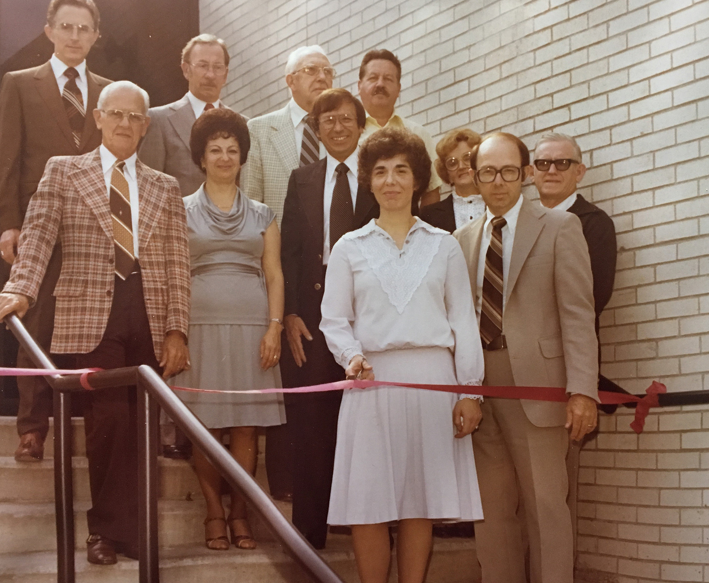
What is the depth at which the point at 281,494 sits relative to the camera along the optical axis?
10.7 feet

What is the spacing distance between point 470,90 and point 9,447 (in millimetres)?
2027

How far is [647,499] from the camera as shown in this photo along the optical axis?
3.06 m

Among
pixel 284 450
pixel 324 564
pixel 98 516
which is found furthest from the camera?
pixel 284 450

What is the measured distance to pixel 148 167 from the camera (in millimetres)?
3112

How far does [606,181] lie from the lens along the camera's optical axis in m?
3.18

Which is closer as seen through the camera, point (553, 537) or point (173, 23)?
point (553, 537)

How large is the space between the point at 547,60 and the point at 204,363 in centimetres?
157

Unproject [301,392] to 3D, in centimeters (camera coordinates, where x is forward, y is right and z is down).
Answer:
(305, -17, 32)

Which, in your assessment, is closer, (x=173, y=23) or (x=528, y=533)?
(x=528, y=533)

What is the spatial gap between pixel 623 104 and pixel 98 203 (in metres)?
1.71

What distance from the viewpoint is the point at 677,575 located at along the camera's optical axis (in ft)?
9.62

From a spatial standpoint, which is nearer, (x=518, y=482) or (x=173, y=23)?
(x=518, y=482)

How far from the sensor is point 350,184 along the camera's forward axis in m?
3.12

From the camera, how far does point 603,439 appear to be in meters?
3.22

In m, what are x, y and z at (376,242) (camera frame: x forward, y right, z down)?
(2.81, 0.06, -0.15)

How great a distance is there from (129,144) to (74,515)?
1197mm

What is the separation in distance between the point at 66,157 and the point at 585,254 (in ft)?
5.33

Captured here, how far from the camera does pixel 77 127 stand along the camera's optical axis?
10.1ft

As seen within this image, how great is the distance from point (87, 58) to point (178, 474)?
4.77 ft

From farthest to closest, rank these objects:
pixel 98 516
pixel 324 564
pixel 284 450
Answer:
pixel 284 450 → pixel 98 516 → pixel 324 564

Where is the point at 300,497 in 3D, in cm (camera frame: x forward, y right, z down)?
(303, -17, 66)

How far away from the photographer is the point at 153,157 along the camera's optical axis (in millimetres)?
3235
